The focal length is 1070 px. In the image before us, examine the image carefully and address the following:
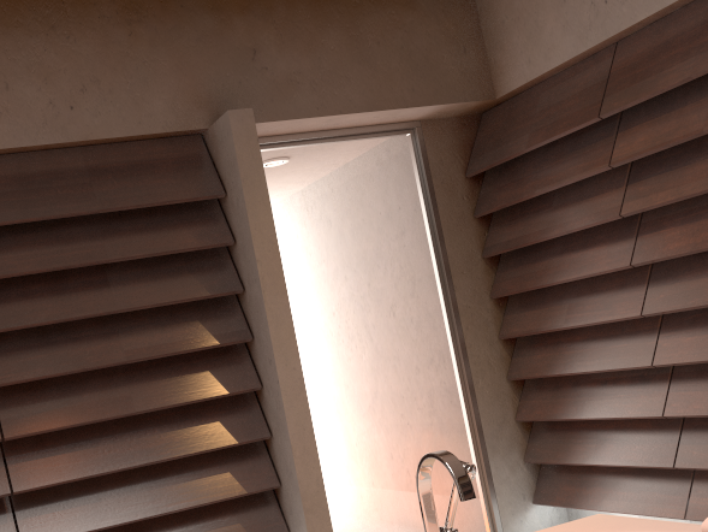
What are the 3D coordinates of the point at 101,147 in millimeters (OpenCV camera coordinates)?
(-981, -461, 4097)

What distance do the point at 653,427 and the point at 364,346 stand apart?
124 centimetres

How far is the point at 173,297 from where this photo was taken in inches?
157

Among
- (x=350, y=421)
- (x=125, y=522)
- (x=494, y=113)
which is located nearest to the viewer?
(x=125, y=522)

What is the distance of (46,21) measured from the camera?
4003 millimetres

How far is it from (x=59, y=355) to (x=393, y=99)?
1.79 m

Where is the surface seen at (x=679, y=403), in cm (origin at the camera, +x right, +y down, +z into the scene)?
(118, 50, 395)

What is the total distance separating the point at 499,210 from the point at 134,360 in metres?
1.93

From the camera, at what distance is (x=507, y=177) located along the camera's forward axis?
4791 millimetres

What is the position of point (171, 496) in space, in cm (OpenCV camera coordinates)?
(-67, 85, 388)

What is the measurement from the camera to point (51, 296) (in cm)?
383

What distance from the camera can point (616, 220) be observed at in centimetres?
425

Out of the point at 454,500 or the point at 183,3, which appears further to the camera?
the point at 183,3

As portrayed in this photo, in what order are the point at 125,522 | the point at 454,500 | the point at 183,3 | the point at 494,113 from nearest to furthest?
the point at 454,500 → the point at 125,522 → the point at 183,3 → the point at 494,113

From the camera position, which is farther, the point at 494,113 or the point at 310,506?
the point at 494,113

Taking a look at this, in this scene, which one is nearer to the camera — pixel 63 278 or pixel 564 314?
pixel 63 278

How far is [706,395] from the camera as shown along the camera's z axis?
3.85m

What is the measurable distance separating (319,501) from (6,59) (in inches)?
79.1

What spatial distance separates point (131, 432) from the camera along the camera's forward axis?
3.89 metres

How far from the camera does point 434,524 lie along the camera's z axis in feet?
8.69

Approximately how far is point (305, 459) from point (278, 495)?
11.0 inches

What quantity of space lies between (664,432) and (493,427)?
92 centimetres

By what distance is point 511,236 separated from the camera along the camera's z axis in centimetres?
476
